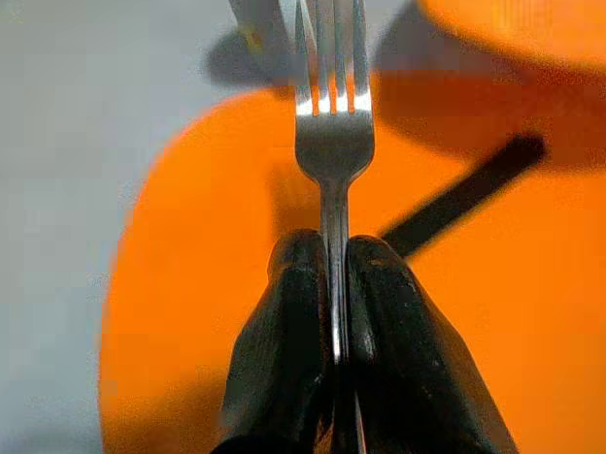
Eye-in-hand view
The spot at (303,143) lies at roughly 118 mm from the camera.
The spot at (63,275) lies at roughly 187 mm from the camera.
The spot at (448,329) appears at a camera distance of 66 mm.
Of the spot at (424,322) and the spot at (524,276), the camera is closer to the spot at (424,322).
The spot at (50,432) lies at roughly 147 mm from the camera.
The camera depth at the spot at (211,273) is 162 mm.
